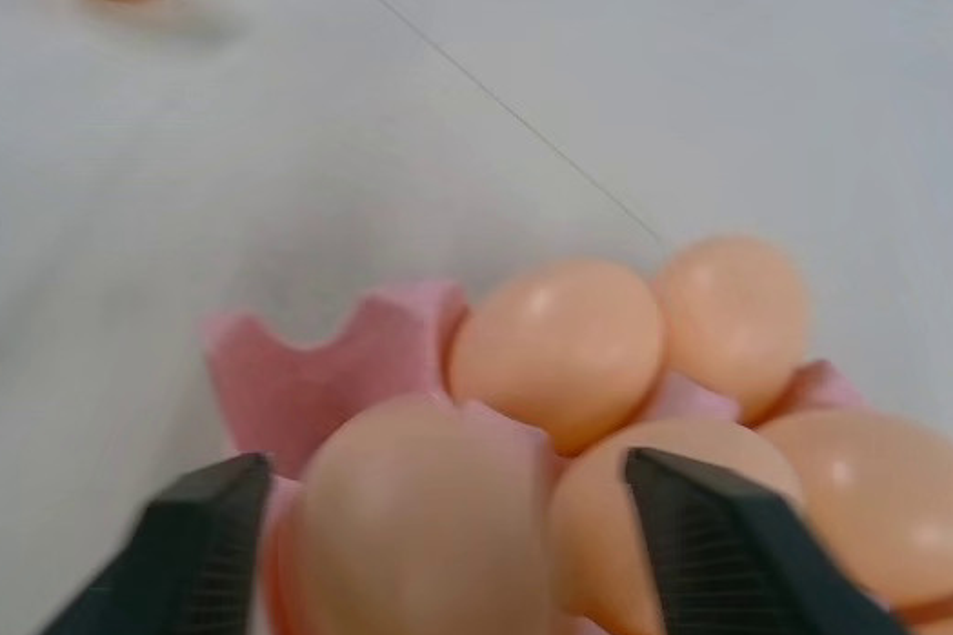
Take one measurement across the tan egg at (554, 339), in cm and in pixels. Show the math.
Actual size ≈ 3.9 cm
Endpoints: (484, 304), (648, 388)
Size in pixels = sqrt((648 - 484)^2 + (388 - 304)^2) = 184 px
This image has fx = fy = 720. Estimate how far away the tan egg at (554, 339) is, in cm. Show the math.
Depth = focal length * actual size / size in pixels = 720 * 3.9 / 184 = 15.3 cm
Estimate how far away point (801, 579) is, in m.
0.065
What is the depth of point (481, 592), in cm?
10.2
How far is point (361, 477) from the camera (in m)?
0.111
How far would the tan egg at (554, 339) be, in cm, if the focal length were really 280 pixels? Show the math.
Depth = focal length * actual size / size in pixels = 280 * 3.9 / 184 = 5.9 cm
